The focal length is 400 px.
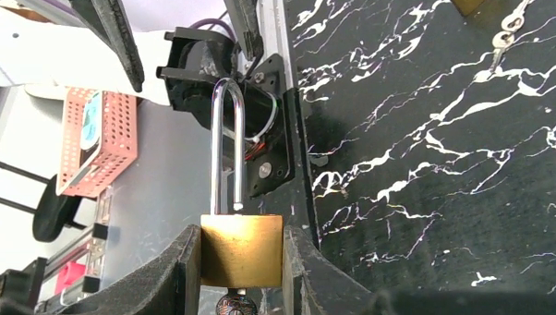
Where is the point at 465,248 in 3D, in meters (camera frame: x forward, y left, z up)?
(0.284, -0.134, -0.065)

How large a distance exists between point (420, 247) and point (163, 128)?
0.563m

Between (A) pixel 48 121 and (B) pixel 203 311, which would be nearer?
(B) pixel 203 311

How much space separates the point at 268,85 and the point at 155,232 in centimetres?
29.6

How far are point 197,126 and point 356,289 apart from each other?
0.594m

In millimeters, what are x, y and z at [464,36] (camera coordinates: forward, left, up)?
(355, -159, 103)

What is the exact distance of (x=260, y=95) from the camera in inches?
18.89

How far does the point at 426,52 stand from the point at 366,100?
69 mm

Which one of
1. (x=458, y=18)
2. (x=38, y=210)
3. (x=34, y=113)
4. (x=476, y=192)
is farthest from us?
(x=34, y=113)

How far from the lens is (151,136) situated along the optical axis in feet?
2.550

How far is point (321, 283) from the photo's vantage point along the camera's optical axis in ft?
0.286

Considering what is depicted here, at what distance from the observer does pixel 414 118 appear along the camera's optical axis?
359 millimetres

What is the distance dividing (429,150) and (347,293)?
27.9cm

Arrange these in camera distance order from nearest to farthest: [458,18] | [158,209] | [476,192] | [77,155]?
[476,192]
[458,18]
[158,209]
[77,155]

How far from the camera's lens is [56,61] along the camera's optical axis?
16.08 inches

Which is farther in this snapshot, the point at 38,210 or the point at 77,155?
the point at 38,210

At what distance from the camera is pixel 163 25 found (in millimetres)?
744

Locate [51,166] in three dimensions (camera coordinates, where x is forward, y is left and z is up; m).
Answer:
(2.262, 1.311, -0.053)

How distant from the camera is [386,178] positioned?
35.4cm

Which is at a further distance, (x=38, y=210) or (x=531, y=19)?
(x=38, y=210)

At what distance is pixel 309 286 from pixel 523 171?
0.825 feet

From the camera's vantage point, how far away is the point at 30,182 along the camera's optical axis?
1998 millimetres

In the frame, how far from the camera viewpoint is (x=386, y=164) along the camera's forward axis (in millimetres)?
360
